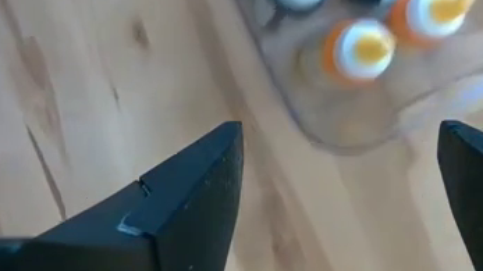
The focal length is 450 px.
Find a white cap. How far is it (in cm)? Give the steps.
Pixel: (363, 45)
Edge pixels: (347, 77), (382, 23)
Apparent size = √((382 - 347)² + (77 - 23)²) = 64 px
Actual size ≈ 3.2 cm
Depth = focal length × actual size / apparent size = 450 × 3.2 / 64 = 22.5 cm
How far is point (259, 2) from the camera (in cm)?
31.4
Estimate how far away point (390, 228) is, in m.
0.327
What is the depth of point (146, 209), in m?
0.065
